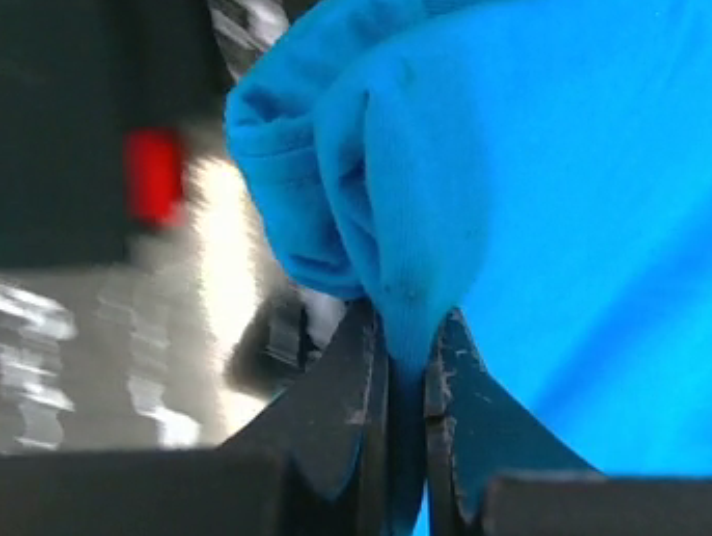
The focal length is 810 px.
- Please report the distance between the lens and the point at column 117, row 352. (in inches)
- About 11.8in
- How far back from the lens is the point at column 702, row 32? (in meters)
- About 0.194m
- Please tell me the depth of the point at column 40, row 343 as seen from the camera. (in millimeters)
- About 300mm
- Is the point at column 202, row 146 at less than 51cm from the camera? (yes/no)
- Yes
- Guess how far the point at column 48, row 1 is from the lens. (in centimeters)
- About 23.4cm
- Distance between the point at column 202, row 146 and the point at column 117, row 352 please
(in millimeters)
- About 82mm
